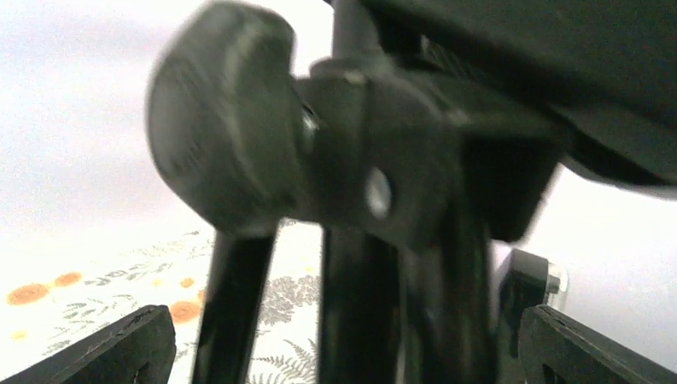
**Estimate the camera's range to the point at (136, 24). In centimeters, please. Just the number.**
42.8

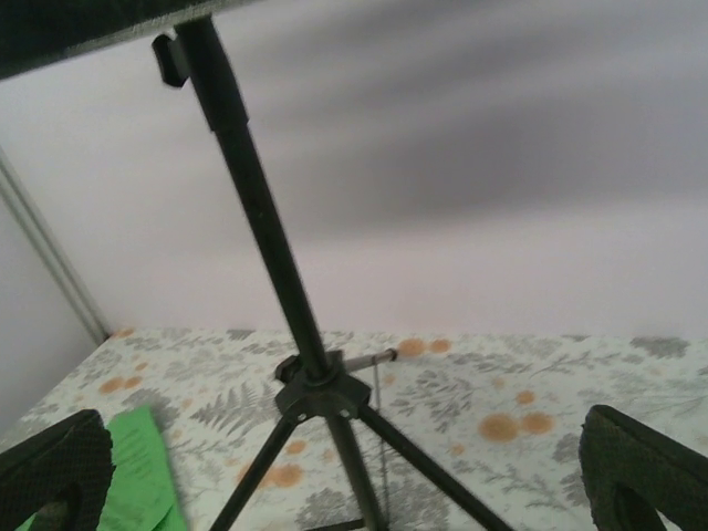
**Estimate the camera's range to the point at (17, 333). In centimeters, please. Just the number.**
79.6

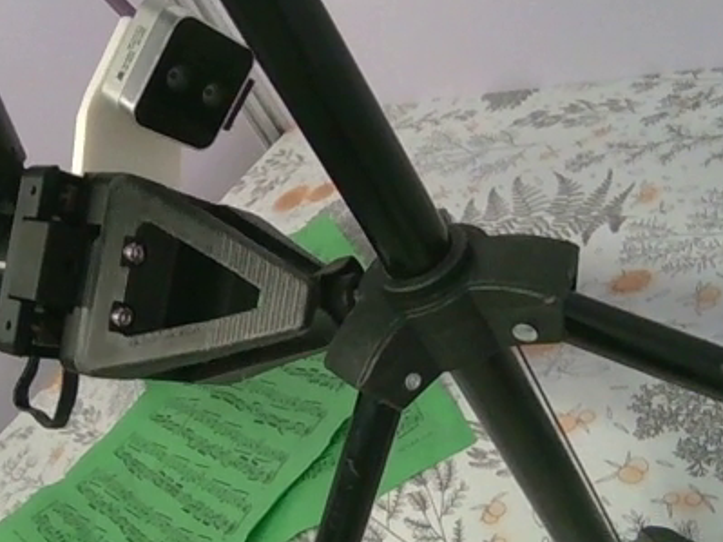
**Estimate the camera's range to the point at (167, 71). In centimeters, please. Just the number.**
26.5

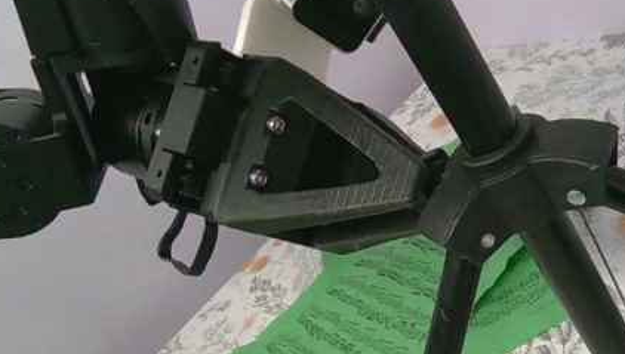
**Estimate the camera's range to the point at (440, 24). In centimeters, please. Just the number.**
18.0

